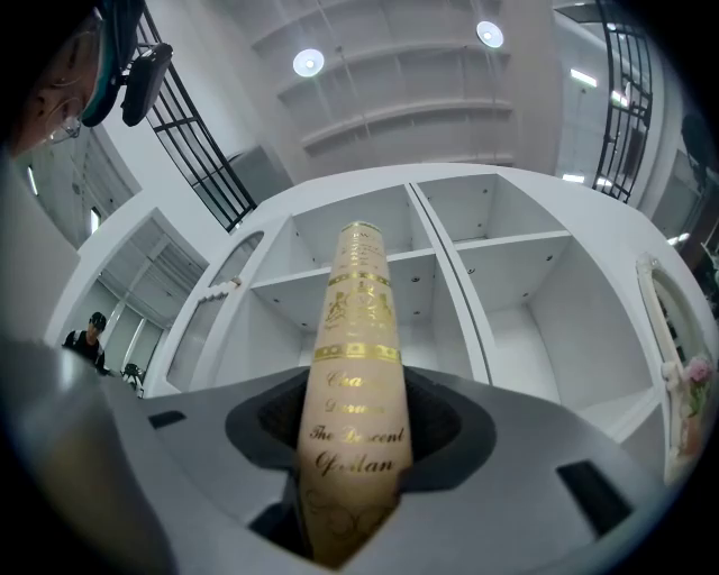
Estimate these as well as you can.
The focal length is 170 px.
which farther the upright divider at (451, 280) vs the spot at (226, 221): The spot at (226, 221).
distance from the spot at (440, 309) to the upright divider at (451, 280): 8.1 cm.
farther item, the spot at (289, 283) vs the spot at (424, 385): The spot at (289, 283).
